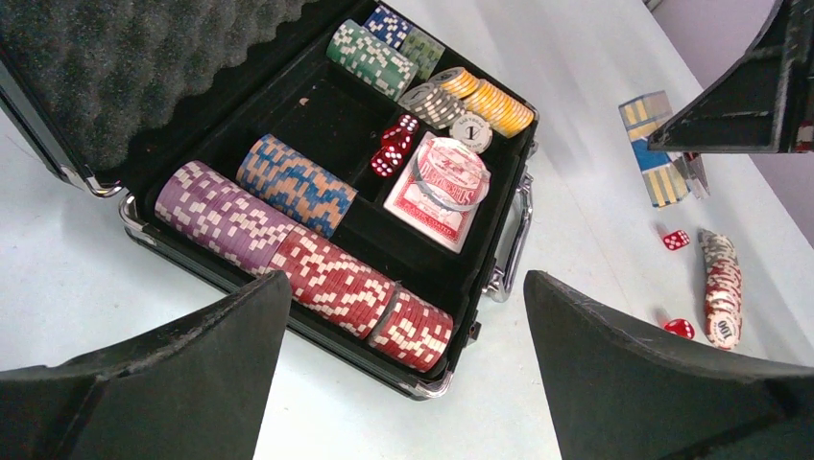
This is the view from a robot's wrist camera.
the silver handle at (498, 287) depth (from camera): 29.6 centimeters
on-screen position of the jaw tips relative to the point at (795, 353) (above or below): above
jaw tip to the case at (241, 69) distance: 20.7 centimeters
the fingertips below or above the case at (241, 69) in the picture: below
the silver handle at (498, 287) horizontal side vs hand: right
